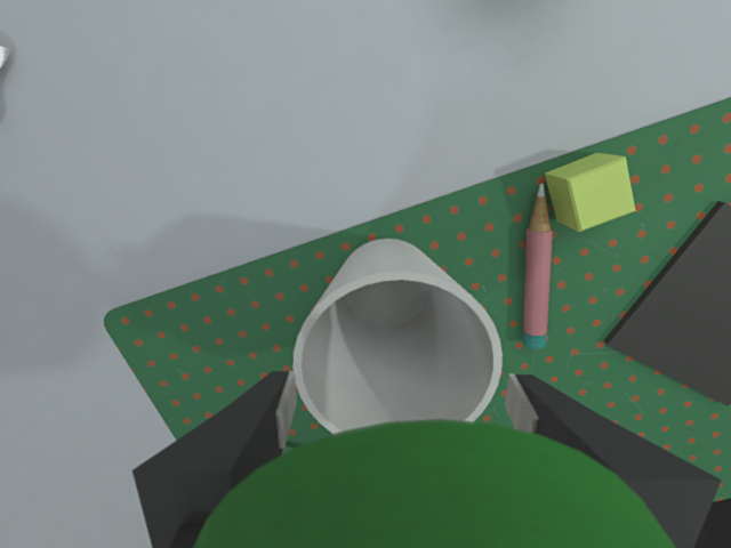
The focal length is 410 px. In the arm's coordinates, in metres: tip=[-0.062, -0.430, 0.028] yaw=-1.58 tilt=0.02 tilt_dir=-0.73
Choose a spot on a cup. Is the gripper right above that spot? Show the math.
Cup: at (395, 344)
Where the gripper would land: (387, 282)
Gap right in the image ≈ 0.004 m
Gap up in the image ≈ -0.028 m
Image right, in the arm's axes = (cos(yaw), sin(yaw)) = (cos(-1.58), sin(-1.58)) = (-0.009, -1.000)
Image up, in the arm's axes = (-sin(yaw), cos(yaw)) = (1.000, -0.009)
Move = gap right * image right + gap up * image up = 0.004 * (-0.009, -1.000) + (-0.028) * (1.000, -0.009) = (-0.028, -0.004) m
New position = tip + move = (-0.062, -0.430) + (-0.028, -0.004) = (-0.090, -0.434) m
Distance to move = sqrt((-0.028)^2 + (-0.004)^2) = 0.028 m
Lined up (within 0.02 m)? 0.028 >= 0.02, so no
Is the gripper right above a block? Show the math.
Block: at (591, 191)
Where the gripper would land: (387, 282)
Gap right in the image ≈ 0.087 m
Gap up in the image ≈ 0.052 m
Image right, in the arm's axes = (cos(yaw), sin(yaw)) = (cos(-1.58), sin(-1.58)) = (-0.009, -1.000)
Image up, in the arm's axes = (-sin(yaw), cos(yaw)) = (1.000, -0.009)
Move = gap right * image right + gap up * image up = 0.087 * (-0.009, -1.000) + 0.052 * (1.000, -0.009) = (0.051, -0.087) m
New position = tip + move = (-0.062, -0.430) + (0.051, -0.087) = (-0.011, -0.517) m
Distance to move = sqrt(0.051^2 + (-0.087)^2) = 0.101 m
Lined up (within 0.02 m)? 0.101 >= 0.02, so no
